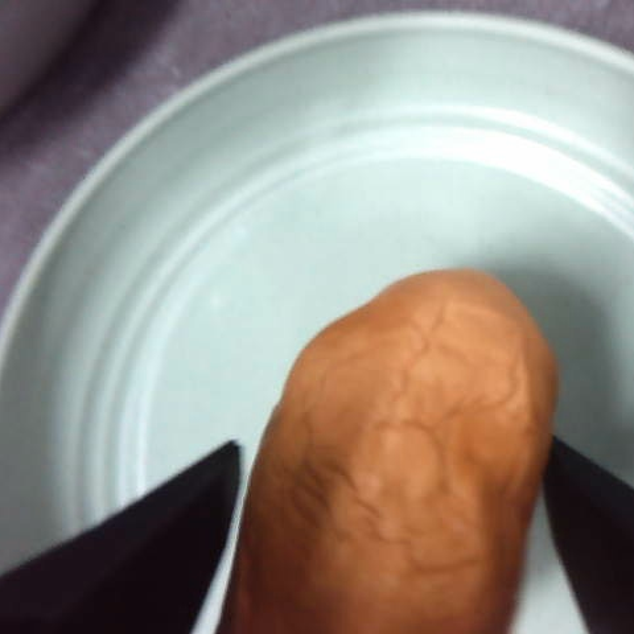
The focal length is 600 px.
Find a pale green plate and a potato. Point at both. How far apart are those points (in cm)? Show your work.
Pale green plate: at (366, 152), depth ≈ 15.3 cm
Potato: at (395, 481), depth ≈ 8.4 cm
Difference across the image ≈ 6.6 cm
Depth difference = 15.3 - 8.4 = 6.9 cm
Straight-line distance = √(difference across the image² + depth difference²) = √(6.6² + 6.9²) = 9.5 cm
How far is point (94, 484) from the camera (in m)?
0.16
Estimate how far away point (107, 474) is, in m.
0.16
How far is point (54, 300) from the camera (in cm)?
15.1
